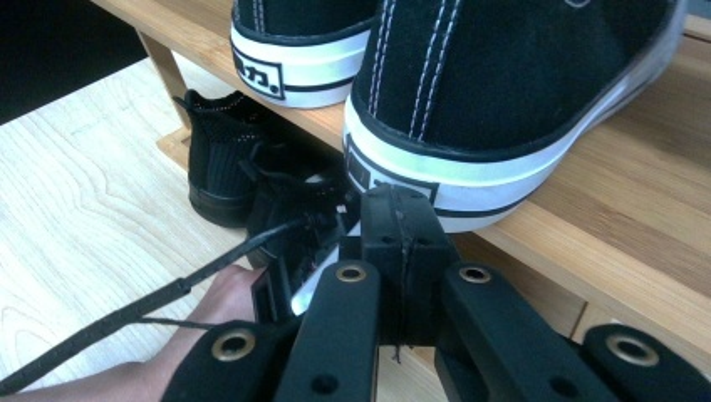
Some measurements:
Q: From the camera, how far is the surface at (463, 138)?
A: 0.108 m
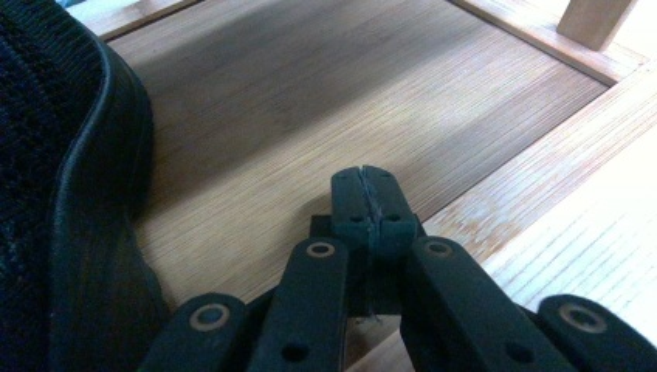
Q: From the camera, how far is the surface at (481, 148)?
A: 0.123 m
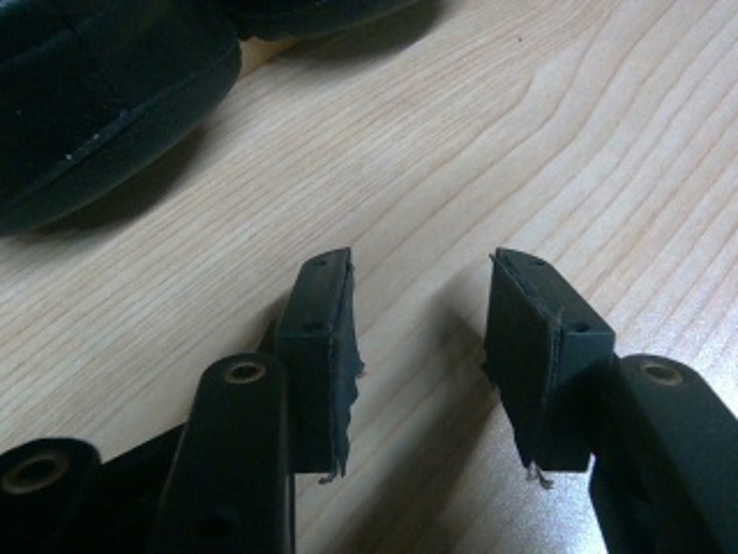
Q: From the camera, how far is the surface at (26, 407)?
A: 0.105 m
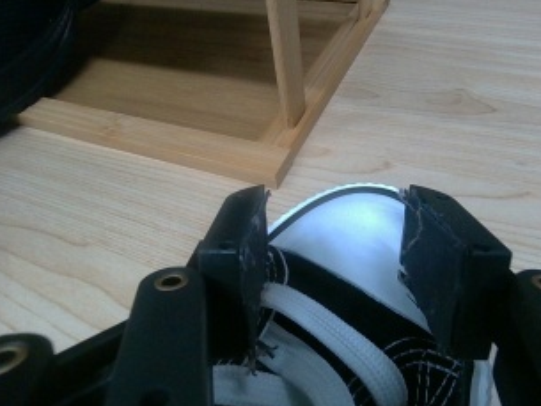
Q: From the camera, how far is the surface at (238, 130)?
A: 0.222 m
